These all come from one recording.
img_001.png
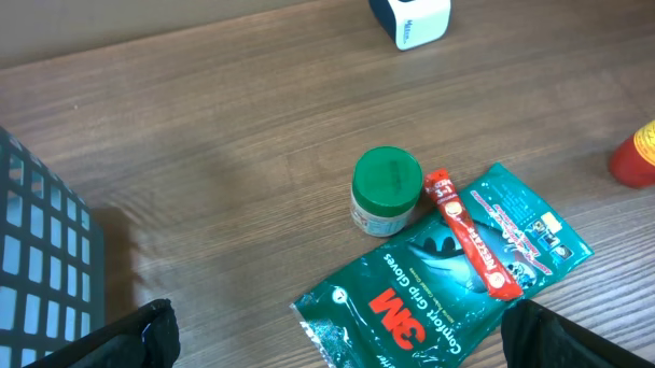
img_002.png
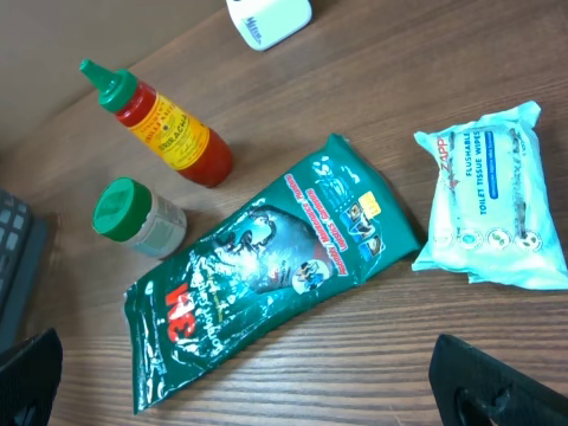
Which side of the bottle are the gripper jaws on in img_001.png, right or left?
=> left
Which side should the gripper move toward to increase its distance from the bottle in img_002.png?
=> right
